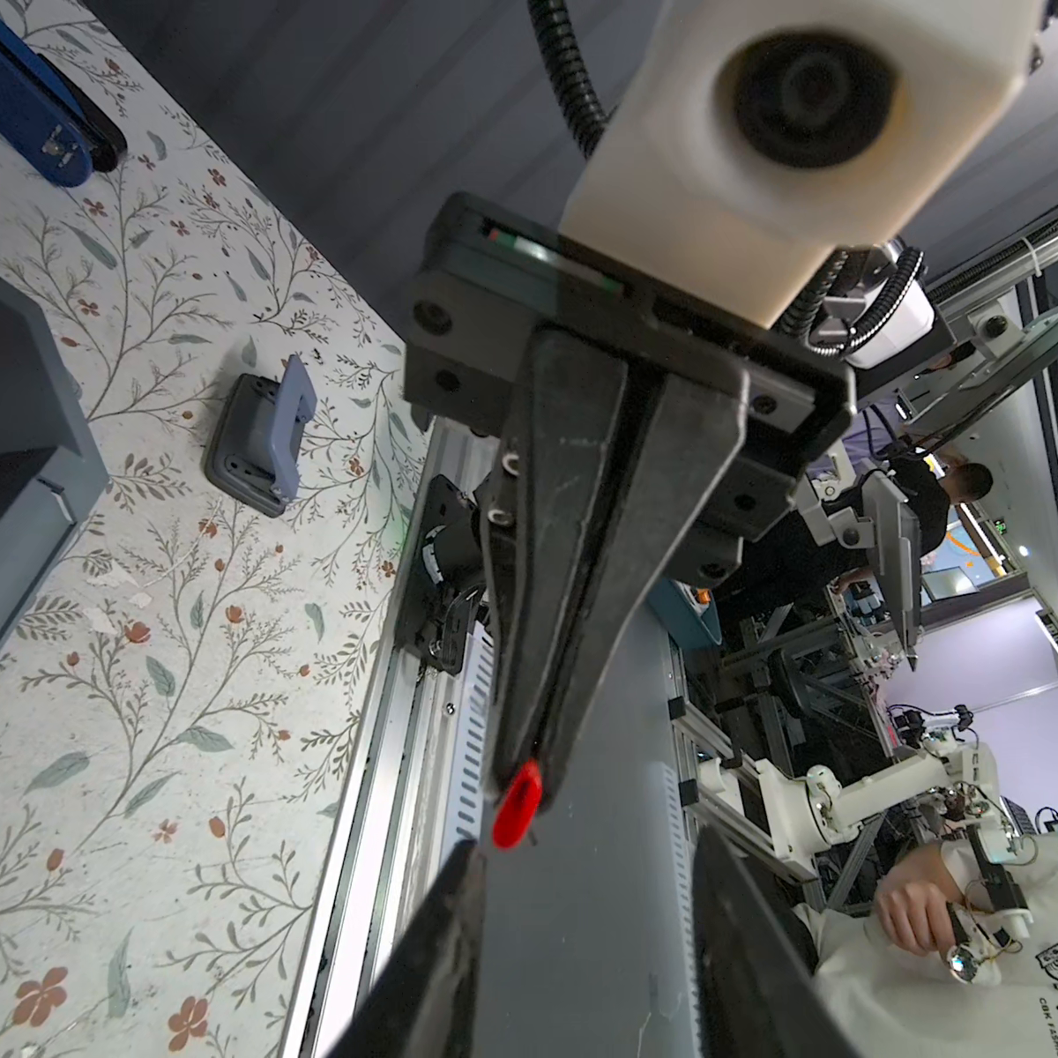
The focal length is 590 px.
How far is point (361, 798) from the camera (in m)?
0.41
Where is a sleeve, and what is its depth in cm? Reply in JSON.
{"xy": [519, 805], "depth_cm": 10.6}
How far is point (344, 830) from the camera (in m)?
0.39
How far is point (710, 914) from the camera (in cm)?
8.0
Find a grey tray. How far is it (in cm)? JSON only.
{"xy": [6, 367], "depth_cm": 25.3}
